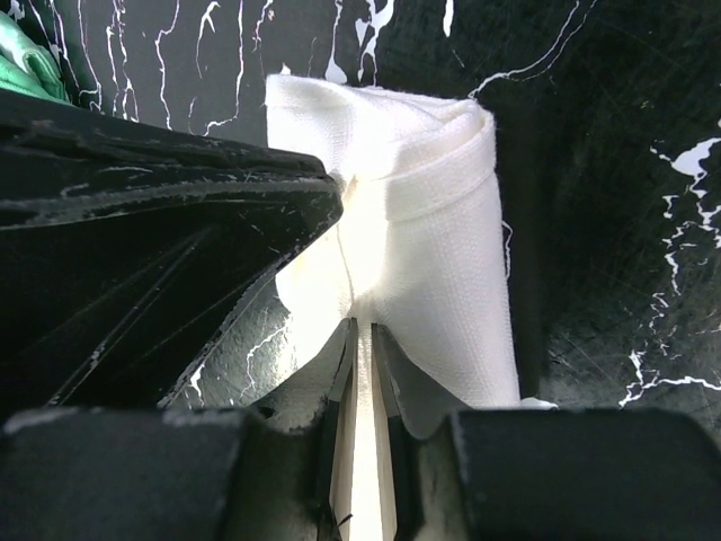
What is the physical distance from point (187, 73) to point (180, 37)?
0.49 inches

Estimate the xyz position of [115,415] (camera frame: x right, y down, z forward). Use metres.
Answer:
(-0.020, 0.011, 0.034)

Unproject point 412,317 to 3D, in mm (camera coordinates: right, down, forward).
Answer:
(13, 12, 121)

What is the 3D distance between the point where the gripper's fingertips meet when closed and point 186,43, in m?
0.126

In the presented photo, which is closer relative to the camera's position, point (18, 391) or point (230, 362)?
point (18, 391)

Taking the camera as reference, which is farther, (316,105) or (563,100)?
(316,105)

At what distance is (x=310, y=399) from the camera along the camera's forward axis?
0.274ft

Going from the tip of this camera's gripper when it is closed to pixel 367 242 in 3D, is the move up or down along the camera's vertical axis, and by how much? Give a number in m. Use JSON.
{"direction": "up", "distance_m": 0.028}

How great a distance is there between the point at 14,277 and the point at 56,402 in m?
0.028

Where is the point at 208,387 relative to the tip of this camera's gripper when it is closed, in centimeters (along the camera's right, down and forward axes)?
(-8.8, 4.5, 10.5)

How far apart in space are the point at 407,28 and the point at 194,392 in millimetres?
234

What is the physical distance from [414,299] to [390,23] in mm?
76

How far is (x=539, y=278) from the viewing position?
0.124 meters

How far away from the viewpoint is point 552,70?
0.340ft

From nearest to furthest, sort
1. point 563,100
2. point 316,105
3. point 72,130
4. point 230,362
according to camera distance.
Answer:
point 72,130 < point 563,100 < point 316,105 < point 230,362

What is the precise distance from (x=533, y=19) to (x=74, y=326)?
115 mm

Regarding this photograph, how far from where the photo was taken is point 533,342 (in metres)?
0.132

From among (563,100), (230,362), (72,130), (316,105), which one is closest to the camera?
(72,130)

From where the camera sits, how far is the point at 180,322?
3.62 inches

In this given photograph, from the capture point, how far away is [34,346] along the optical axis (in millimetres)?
72

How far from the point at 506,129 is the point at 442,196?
2.9cm

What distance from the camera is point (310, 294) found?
0.514 feet

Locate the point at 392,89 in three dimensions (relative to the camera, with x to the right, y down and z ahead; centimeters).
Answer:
(0.8, -5.4, 12.7)

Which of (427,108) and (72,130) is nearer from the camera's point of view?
(72,130)

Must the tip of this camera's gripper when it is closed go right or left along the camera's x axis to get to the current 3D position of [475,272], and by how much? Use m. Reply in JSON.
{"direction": "right", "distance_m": 0.030}

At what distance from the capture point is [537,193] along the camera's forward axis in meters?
0.116

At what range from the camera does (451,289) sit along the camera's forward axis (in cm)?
11.3
